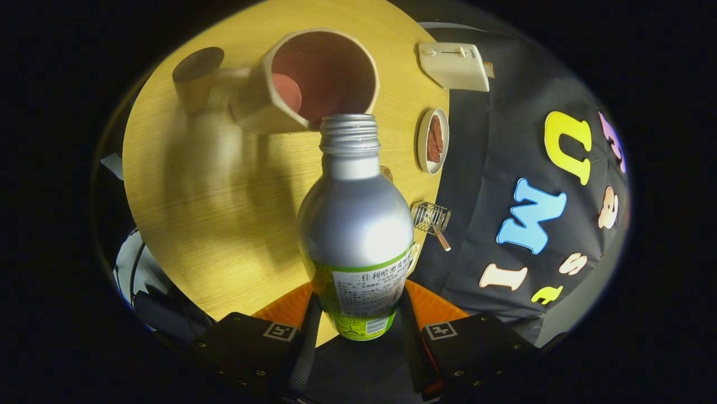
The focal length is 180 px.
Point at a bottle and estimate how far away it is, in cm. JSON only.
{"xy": [354, 214], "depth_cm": 7.4}
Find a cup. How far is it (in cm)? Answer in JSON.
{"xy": [310, 82], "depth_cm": 15.0}
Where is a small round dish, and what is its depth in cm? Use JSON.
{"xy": [427, 164], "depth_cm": 43.6}
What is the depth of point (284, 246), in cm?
22.5
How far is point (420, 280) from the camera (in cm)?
94.6
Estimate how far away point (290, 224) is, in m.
0.22
